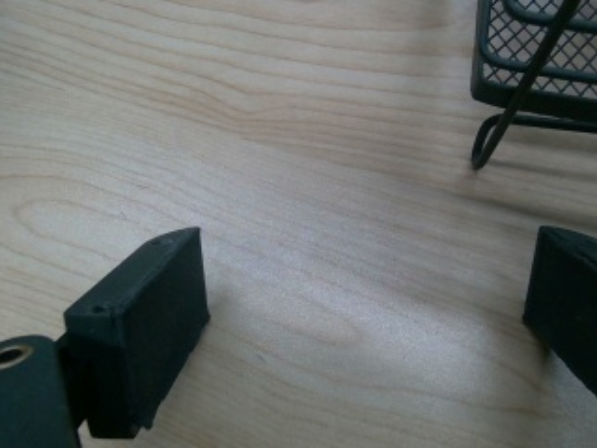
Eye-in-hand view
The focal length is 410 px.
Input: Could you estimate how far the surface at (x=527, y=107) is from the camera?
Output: Maybe 8.9 cm.
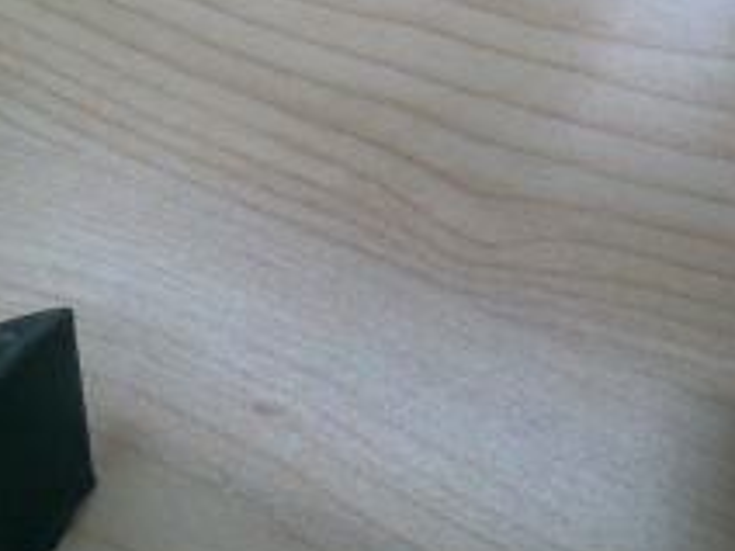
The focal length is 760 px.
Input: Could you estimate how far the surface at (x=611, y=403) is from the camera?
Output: Maybe 10.1 cm.
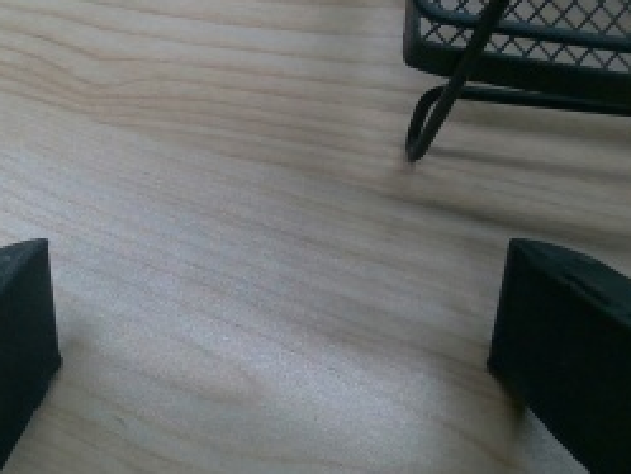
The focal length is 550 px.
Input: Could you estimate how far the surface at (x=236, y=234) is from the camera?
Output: Maybe 11.1 cm.
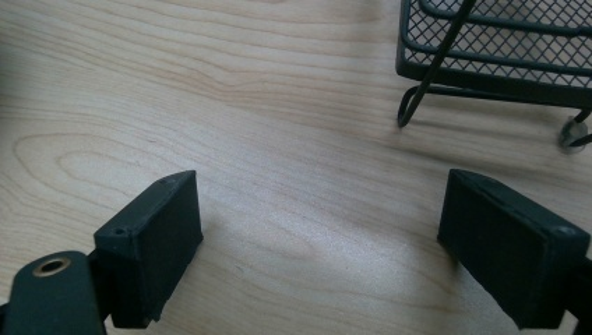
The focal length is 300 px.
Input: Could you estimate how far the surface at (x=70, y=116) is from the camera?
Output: Maybe 12.7 cm.
